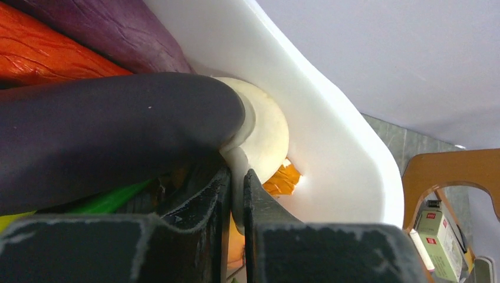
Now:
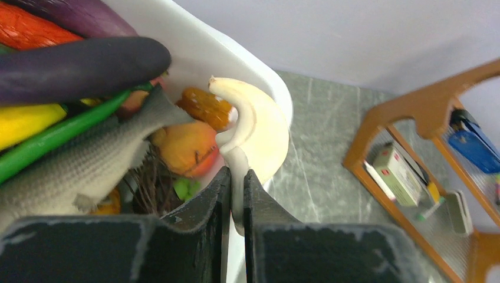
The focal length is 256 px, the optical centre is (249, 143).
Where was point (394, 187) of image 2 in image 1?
[436, 258]
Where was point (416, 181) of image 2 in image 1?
[459, 252]
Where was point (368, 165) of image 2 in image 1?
[412, 230]
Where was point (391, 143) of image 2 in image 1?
[437, 204]
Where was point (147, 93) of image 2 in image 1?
hidden
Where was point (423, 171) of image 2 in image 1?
[462, 236]
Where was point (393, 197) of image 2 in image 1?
[432, 267]
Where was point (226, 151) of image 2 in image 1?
moved
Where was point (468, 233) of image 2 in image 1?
out of view
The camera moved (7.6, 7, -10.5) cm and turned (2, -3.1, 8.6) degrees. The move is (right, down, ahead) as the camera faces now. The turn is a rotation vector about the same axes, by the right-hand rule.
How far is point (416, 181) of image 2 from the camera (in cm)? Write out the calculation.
Match in image 1: (459, 252)
Lens distortion: small
Corrected for the turn = (459, 252) rotated by (-2, 3.1, -8.6) degrees = (502, 232)
Disparity in x = 502 - 416 = 86 px
Pixels from centre = 502 - 249 = 253 px
Depth = (focal length * move right - pixels from centre * move ahead) / disparity = (256 * 7.6 - 253 * (-10.5)) / 86 = (1945.6 - (-2656.5)) / 86 = 4602.1 / 86 = 53.5 cm
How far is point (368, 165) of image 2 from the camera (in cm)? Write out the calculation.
Match in image 1: (412, 230)
Lens distortion: small
Corrected for the turn = (412, 230) rotated by (-2, 3.1, -8.6) degrees = (447, 216)
Disparity in x = 447 - 368 = 79 px
Pixels from centre = 447 - 249 = 198 px
Depth = (focal length * move right - pixels from centre * move ahead) / disparity = (256 * 7.6 - 198 * (-10.5)) / 79 = (1945.6 - (-2079)) / 79 = 4024.6 / 79 = 50.9 cm
